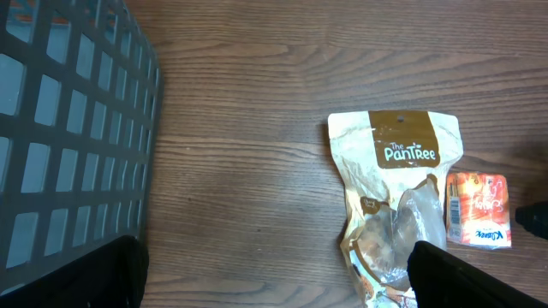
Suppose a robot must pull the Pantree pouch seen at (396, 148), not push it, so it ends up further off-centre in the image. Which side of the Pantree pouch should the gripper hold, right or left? Right
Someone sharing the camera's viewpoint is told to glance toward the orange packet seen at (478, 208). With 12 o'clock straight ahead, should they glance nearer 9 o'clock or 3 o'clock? 3 o'clock
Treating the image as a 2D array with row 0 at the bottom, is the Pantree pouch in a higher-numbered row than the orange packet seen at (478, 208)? Yes
